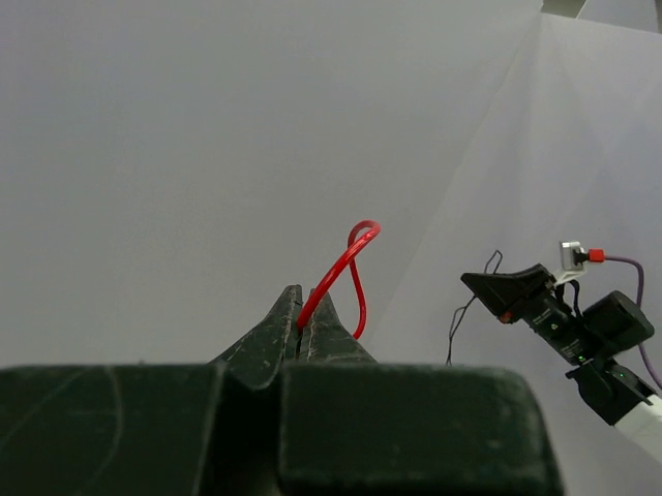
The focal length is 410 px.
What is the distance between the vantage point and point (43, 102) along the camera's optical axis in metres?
0.358

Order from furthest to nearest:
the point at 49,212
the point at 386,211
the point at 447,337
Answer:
the point at 447,337 → the point at 386,211 → the point at 49,212

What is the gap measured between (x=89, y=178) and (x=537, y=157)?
31.00 inches

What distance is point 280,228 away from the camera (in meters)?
0.651

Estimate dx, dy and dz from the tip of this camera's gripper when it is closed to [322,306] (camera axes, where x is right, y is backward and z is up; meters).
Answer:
(0.005, 0.030, 0.001)

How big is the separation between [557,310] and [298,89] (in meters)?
0.479

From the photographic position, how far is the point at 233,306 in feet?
2.198

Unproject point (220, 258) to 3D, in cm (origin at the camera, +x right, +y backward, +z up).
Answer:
(-15.1, -59.8, -1.0)

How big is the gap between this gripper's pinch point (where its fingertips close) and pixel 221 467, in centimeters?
10.5

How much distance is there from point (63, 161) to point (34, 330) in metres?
0.207

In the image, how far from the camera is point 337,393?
0.033m

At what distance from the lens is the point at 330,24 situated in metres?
0.525

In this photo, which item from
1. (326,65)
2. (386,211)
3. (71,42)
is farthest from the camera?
(386,211)

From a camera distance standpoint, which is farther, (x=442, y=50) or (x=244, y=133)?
(x=442, y=50)

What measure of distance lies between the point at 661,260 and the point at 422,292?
46.1cm

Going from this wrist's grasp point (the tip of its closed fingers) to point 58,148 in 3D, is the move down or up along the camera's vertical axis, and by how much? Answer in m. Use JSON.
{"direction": "up", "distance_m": 0.116}

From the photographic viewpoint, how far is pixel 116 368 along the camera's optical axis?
3.5 cm

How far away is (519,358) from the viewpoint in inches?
33.34

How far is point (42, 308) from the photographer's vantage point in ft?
1.494

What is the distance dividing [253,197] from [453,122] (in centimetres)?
48.0

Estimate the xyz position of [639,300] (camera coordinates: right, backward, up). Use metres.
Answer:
(0.547, -0.694, -0.084)

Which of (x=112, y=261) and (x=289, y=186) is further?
(x=289, y=186)

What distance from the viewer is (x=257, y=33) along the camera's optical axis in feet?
1.514

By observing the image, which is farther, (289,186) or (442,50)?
(442,50)

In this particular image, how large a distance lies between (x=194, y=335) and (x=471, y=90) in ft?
2.298

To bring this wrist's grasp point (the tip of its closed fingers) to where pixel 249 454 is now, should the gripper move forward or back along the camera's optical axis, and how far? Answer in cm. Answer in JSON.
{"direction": "back", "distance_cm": 9.5}

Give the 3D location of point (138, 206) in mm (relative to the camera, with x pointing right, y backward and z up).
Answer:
(-215, -469, 53)
